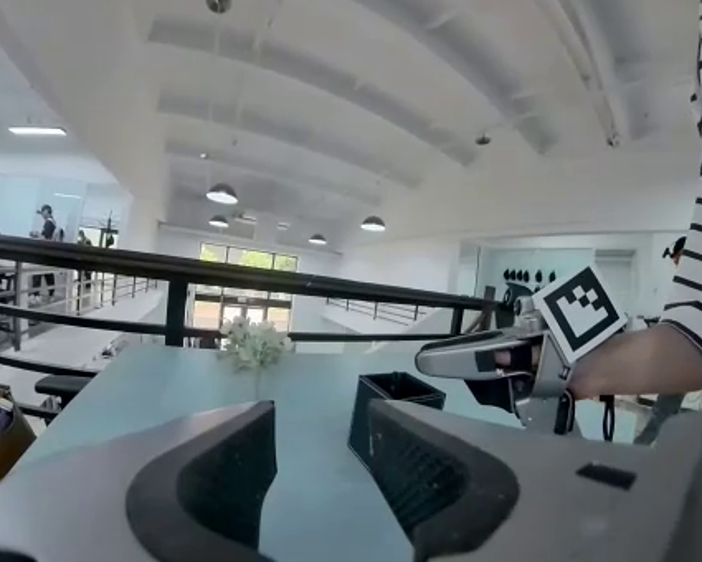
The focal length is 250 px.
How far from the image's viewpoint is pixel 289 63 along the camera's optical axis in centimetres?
262.8

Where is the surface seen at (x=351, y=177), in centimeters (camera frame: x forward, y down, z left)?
(537.8, -232.9, -2.1)

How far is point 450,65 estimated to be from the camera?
7.195 feet

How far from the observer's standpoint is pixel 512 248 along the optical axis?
496.9cm

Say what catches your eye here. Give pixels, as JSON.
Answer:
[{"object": "black pen holder", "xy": [398, 394]}]

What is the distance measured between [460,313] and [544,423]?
1.31m

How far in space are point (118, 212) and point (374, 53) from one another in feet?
15.92

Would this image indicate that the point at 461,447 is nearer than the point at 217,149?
Yes

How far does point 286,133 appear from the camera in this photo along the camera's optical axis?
4.05 metres

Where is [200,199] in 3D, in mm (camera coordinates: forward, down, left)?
(5332, -2035, 3668)

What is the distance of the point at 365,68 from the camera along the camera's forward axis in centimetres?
272.5

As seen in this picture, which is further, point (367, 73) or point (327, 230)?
point (327, 230)

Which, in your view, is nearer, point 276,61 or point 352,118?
point 276,61

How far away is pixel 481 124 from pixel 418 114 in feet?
3.35

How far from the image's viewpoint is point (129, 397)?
1.027ft

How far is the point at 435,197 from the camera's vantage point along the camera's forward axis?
17.042 ft

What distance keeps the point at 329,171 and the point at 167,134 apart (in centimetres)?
340.5

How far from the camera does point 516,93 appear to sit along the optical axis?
8.352 ft
